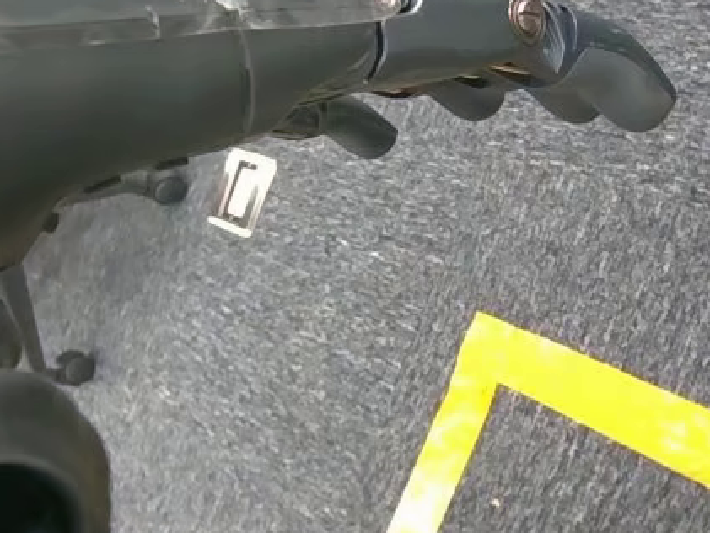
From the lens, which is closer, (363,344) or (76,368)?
(363,344)

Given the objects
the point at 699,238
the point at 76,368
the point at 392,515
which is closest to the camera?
the point at 699,238

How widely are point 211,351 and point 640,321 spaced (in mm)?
630

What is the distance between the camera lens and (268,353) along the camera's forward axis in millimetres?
949

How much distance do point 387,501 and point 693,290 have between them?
38.5 cm

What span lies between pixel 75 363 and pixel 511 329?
2.781 feet

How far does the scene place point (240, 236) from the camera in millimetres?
1052

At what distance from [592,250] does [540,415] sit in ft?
0.524

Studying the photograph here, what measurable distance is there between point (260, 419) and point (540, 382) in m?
0.411

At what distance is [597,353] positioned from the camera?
2.031 feet

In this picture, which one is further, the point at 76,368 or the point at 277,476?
the point at 76,368

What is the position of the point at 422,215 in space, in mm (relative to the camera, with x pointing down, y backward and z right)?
(-56, -810, 77)

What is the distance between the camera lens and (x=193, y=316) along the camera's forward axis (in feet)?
3.583

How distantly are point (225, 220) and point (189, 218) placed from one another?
0.093 m

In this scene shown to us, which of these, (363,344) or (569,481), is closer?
(569,481)

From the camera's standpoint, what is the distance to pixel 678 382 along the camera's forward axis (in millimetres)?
560

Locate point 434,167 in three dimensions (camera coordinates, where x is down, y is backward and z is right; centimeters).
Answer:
(-10.9, -81.3, 9.0)

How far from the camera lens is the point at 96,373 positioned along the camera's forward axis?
1.255 m

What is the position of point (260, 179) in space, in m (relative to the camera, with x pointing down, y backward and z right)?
(-0.118, -1.046, -0.125)

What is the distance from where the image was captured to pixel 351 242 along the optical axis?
883 mm

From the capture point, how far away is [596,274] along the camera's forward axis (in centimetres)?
63.9

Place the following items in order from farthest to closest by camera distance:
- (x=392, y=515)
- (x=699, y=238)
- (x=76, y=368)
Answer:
(x=76, y=368) → (x=392, y=515) → (x=699, y=238)

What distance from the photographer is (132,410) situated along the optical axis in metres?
1.153
